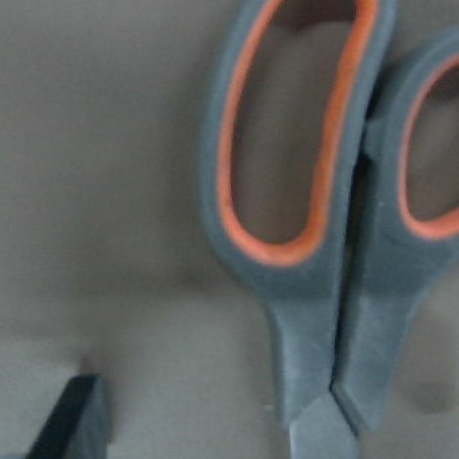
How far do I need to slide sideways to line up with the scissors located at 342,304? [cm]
right by 1.2 centimeters

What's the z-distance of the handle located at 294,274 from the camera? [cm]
about 13.2 centimeters

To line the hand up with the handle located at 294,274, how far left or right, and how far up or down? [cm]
right by 0.1 centimeters and up by 3.7 centimeters

